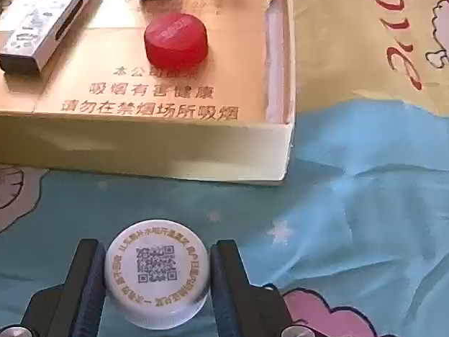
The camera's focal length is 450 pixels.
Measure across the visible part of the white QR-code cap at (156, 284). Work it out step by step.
Actual size: about 3.1 cm
Edge pixels: (156, 219), (156, 330)
Apparent size = 330 - 219 = 111 px
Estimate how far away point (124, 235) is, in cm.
12.3
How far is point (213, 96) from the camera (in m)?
0.19
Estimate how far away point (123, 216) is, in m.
0.16
